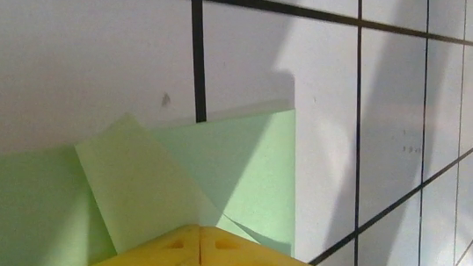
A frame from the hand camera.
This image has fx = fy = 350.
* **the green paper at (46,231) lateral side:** left
